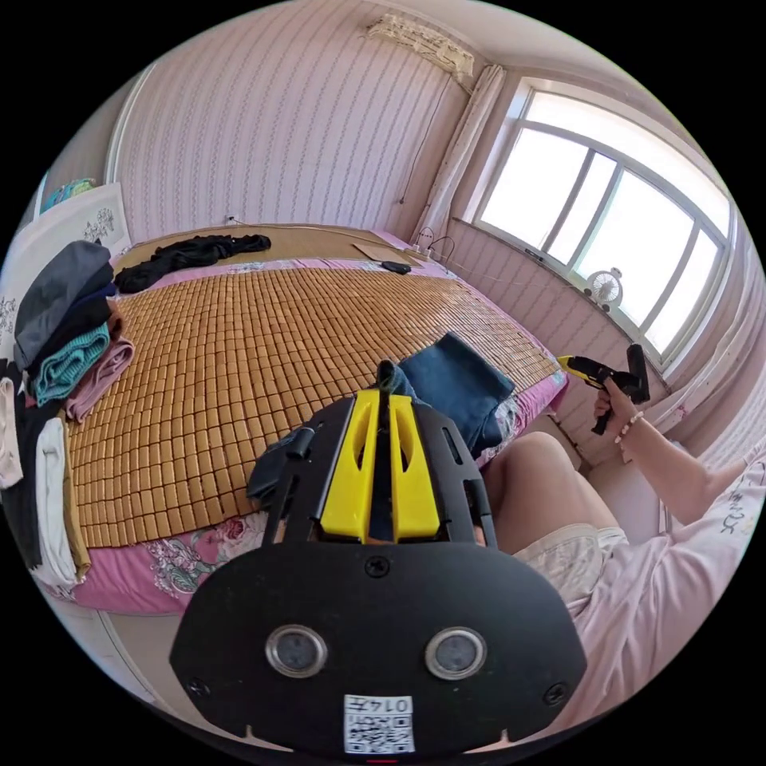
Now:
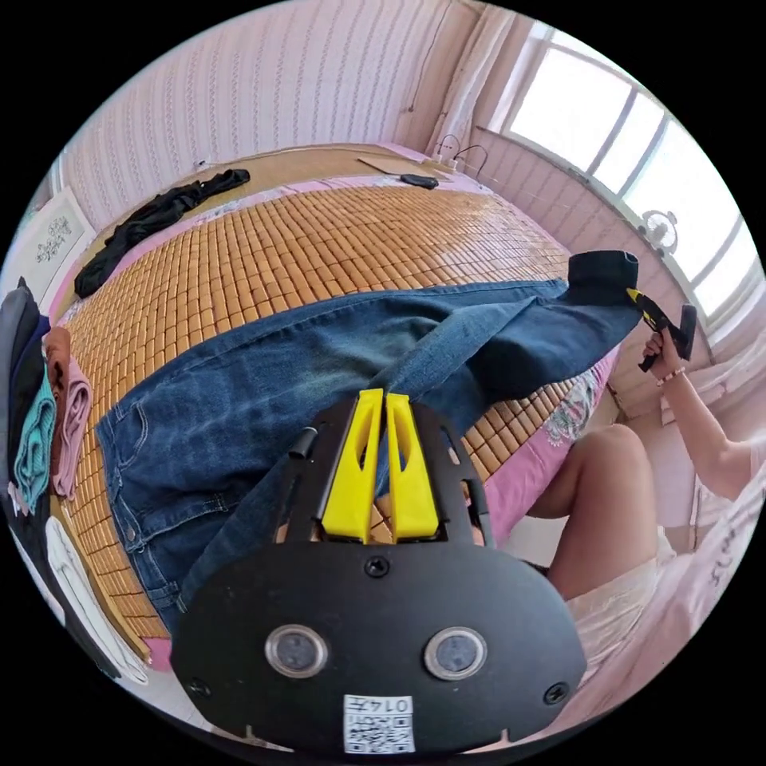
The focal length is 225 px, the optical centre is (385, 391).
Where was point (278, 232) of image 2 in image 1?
[289, 293]
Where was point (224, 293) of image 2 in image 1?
[251, 322]
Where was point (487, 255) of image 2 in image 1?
[434, 323]
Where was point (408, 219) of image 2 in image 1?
[380, 296]
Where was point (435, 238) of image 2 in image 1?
[396, 310]
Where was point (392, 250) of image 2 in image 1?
[364, 315]
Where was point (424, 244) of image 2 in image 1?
[387, 313]
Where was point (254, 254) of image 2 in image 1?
[272, 304]
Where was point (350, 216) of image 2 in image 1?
[339, 290]
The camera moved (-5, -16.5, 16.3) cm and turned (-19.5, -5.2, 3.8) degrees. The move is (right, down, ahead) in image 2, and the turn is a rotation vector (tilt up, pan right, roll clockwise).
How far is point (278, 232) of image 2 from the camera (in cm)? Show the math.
Match in image 1: (289, 293)
Lens distortion: too large to triangulate
Estimated depth ~ 42.1 cm
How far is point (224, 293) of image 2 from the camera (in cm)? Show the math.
Match in image 1: (251, 322)
Lens distortion: too large to triangulate
Estimated depth ~ 33.1 cm
